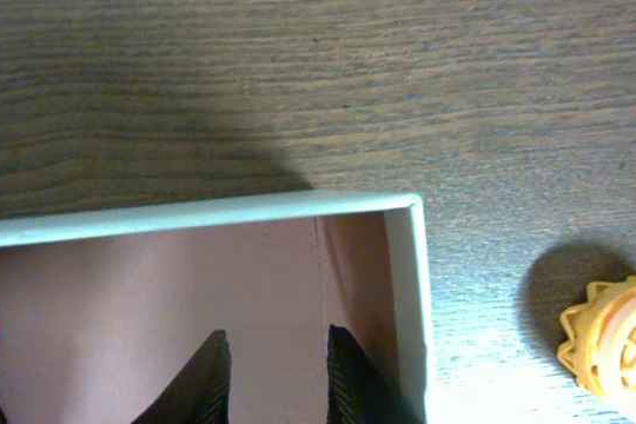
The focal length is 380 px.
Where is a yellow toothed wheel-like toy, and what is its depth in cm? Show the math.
Pixel: (611, 336)
Opposite edges: (602, 282), (602, 399)
Apparent size = 399 - 282 = 117 px
Real size: about 4.4 cm
Distance from the camera = focal length * real size / apparent size = 380 * 4.4 / 117 = 14.3 cm
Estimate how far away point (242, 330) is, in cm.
14.8
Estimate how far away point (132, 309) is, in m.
0.15
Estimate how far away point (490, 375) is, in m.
0.15
